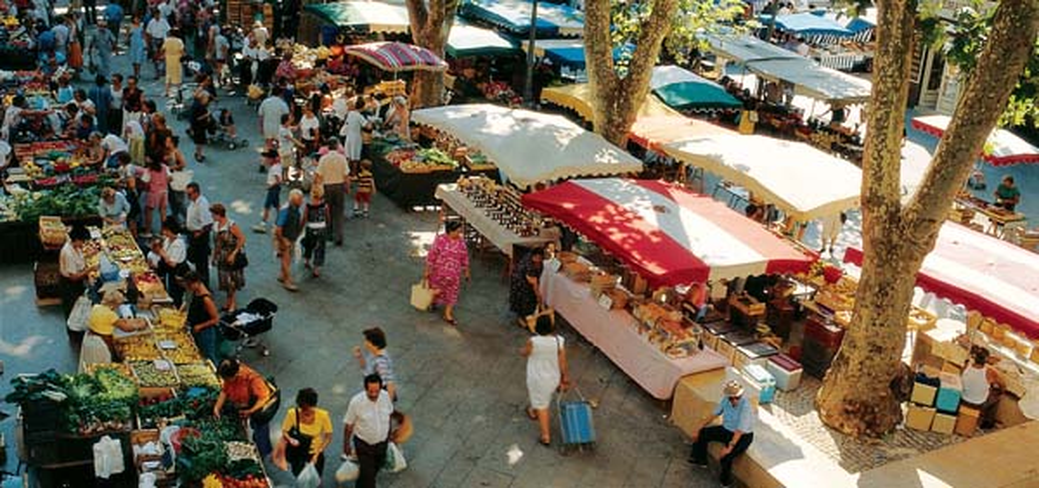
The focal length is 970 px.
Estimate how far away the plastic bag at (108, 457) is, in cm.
753.5
